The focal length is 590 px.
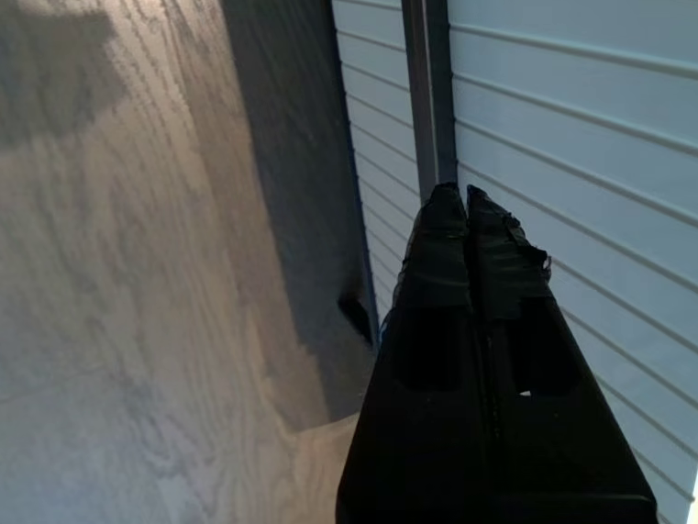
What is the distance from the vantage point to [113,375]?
0.56 meters

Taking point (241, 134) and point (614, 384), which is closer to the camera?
point (614, 384)

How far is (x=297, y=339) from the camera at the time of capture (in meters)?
0.63

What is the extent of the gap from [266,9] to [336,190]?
17.3cm

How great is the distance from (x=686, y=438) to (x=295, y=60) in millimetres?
420

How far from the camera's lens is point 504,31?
0.724 ft

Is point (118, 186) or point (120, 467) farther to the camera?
point (120, 467)

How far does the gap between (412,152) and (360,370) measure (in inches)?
15.35

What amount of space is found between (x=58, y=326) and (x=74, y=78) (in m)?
0.21

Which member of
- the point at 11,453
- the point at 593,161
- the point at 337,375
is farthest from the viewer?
the point at 337,375

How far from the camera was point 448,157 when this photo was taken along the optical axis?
11.17 inches

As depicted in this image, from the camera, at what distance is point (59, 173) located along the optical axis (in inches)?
18.78

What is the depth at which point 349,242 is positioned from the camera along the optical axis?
1.984ft

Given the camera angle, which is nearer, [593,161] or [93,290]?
[593,161]

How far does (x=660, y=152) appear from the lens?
17.1 cm

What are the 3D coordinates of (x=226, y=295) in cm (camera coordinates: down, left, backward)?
(3.2, 11.3, -57.6)

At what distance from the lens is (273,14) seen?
0.48 metres

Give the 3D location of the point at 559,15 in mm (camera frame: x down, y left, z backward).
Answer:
(-83, -71, -190)

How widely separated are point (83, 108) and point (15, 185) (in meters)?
0.08

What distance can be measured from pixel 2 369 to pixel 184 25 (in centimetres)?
32.0

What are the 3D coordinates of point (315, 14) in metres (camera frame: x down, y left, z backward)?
(-0.209, 0.026, -0.497)

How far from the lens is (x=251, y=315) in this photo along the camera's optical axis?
1.952 feet

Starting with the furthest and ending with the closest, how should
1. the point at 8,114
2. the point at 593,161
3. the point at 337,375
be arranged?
the point at 337,375 > the point at 8,114 > the point at 593,161
